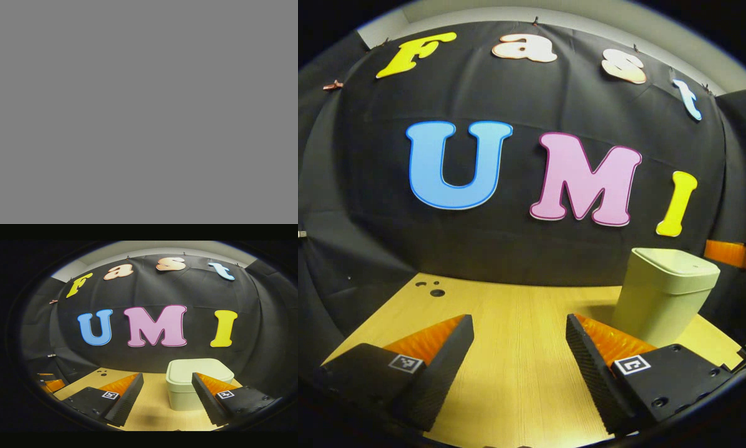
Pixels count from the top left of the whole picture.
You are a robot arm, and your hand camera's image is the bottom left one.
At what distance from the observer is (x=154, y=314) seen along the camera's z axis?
53.2 centimetres

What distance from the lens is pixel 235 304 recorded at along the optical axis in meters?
0.41

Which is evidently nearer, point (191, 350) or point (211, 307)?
point (211, 307)

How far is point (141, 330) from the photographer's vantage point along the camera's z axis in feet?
1.87

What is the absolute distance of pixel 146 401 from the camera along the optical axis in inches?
16.87

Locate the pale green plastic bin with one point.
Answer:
[185,392]

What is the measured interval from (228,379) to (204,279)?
0.60 meters

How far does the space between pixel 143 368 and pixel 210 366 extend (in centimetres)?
49.3

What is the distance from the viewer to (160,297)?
50.6cm

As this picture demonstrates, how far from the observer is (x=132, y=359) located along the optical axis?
0.66 meters

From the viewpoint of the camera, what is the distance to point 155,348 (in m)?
0.60

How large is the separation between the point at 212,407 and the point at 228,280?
2.468ft

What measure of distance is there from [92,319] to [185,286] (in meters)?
0.65

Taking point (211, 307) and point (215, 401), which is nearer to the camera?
point (215, 401)

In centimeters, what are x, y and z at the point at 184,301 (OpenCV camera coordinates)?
(18.9, -21.7, 48.4)

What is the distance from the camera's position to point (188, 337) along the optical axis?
540 millimetres

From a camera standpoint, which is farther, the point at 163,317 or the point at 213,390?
the point at 163,317

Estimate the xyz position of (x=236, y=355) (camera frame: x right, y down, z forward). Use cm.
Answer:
(65.8, 16.5, 51.2)
